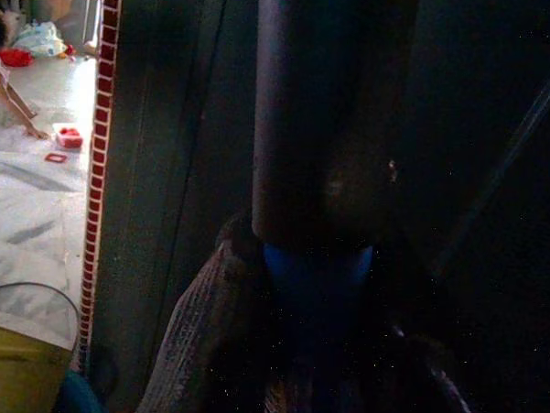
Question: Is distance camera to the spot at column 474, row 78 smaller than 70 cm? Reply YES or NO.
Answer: YES

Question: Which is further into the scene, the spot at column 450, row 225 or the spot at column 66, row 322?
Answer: the spot at column 66, row 322

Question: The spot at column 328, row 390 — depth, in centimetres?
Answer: ~7.4 cm

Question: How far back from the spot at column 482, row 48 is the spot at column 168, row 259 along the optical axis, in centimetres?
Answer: ~17.7 cm

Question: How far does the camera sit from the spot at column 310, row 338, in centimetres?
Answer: ~7.0 cm

